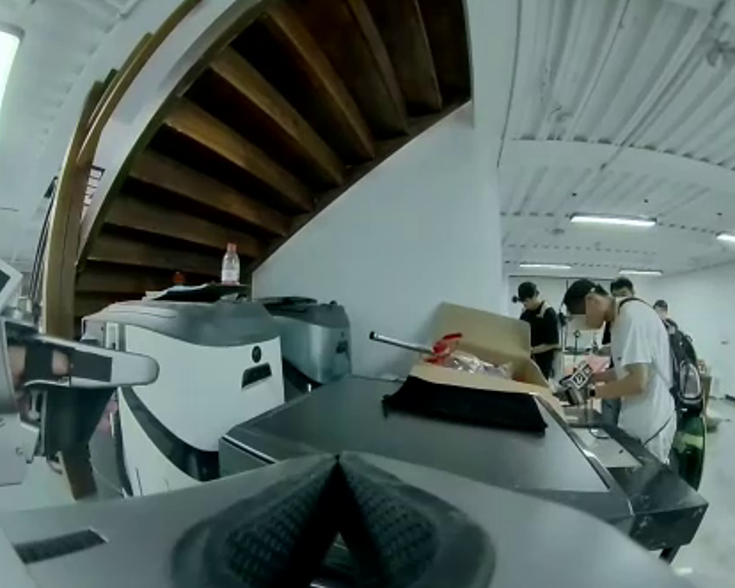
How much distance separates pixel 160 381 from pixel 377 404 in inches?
21.48

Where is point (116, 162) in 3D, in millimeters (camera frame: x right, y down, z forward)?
(-1038, -589, 809)

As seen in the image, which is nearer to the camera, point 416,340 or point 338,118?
point 338,118

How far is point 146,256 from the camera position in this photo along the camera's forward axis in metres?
1.295

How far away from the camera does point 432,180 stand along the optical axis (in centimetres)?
172.4

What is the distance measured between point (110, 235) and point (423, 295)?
73.47 inches

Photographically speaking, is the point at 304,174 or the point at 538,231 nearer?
the point at 304,174

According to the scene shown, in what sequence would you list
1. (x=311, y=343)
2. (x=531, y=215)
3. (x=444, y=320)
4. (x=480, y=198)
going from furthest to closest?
(x=531, y=215), (x=480, y=198), (x=444, y=320), (x=311, y=343)

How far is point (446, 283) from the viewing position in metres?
1.694

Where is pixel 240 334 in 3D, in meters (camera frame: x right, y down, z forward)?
(-0.365, 0.114, 0.714)

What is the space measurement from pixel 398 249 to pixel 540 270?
4659 millimetres

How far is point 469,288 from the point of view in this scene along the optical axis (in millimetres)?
1703

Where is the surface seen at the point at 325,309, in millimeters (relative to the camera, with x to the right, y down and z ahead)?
(-216, 82, 1373)

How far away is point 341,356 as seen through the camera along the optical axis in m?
1.425

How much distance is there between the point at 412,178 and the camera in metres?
1.740

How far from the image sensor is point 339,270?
1.815 meters

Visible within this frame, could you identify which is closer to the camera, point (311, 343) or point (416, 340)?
point (311, 343)

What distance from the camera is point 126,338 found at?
1.830ft

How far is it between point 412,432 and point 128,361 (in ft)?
1.418

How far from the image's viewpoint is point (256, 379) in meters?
0.748

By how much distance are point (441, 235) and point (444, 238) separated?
0.032 m

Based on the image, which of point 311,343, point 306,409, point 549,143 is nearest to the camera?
point 306,409

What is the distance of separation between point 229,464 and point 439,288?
5.057 ft
